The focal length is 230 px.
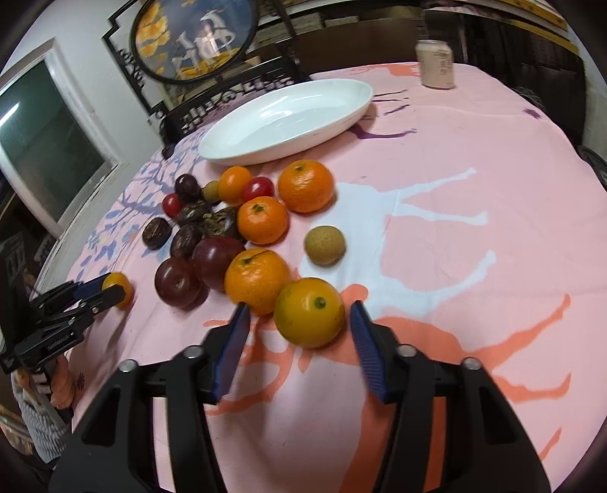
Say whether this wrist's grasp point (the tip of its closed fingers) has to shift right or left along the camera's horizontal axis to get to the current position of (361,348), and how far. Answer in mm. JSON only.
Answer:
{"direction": "right", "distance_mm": 26}

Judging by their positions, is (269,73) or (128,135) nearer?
(269,73)

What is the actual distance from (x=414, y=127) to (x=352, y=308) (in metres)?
0.220

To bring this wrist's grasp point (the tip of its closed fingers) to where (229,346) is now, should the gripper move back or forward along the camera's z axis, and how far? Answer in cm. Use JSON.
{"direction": "back", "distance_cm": 4.8}

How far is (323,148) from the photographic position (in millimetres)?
241

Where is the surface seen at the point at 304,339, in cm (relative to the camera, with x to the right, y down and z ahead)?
(0.2, 4.2, 10.1)

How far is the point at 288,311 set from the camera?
10.2 centimetres

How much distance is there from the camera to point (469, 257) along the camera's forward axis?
0.114 meters

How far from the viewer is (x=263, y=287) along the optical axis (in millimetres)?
121

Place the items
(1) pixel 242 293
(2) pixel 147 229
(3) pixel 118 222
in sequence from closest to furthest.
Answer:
(1) pixel 242 293
(2) pixel 147 229
(3) pixel 118 222

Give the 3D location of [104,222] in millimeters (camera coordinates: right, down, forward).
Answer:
(-444, -57, 389)

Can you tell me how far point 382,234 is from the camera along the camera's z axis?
0.148 m

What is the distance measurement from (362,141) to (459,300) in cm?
19.1

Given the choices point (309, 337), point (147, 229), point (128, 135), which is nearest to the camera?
point (309, 337)

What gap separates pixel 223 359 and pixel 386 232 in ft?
0.405

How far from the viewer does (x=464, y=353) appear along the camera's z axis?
0.086 meters

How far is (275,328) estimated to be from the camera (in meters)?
0.132

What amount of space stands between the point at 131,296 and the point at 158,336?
0.266 feet

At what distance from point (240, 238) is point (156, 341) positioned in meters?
0.112

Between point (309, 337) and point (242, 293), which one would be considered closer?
point (309, 337)

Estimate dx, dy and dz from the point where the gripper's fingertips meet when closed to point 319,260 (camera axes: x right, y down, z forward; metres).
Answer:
(0.010, -0.029, 0.013)

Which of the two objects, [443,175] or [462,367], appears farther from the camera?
[443,175]

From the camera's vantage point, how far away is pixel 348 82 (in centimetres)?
29.4

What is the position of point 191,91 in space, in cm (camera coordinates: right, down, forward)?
(-71.3, -102.2, 115.5)

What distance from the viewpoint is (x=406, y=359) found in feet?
0.222

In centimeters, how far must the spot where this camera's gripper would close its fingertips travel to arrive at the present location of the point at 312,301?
3.2

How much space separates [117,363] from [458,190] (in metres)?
0.334
